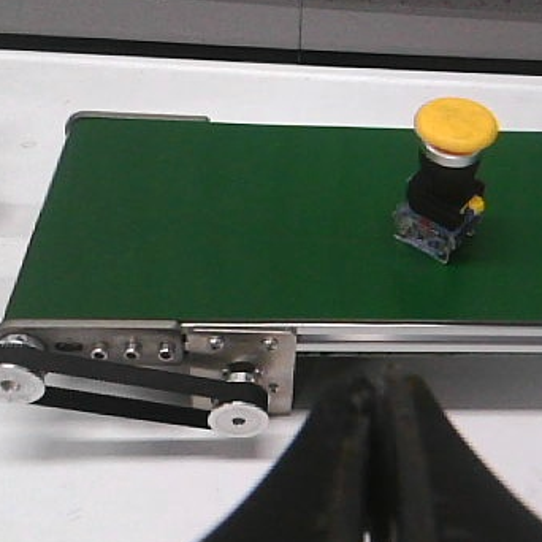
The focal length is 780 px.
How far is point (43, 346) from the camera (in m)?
0.339
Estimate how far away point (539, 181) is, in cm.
44.0
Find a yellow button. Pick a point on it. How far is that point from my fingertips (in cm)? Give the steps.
Where the fingertips would meet: pixel (369, 475), depth ≈ 11.6 cm
Yellow button: pixel (457, 125), depth ≈ 35.6 cm
Forward = object depth − fingertip depth = 35.6 − 11.6 = 24.0 cm
Right of the fingertips ≈ 3.9 cm
Down from the fingertips ≈ -9.1 cm
Straight-line distance = √(forward² + right² + down²) = √(24.0² + 3.9² + (-9.1)²) = 26.0 cm
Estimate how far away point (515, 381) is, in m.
0.431
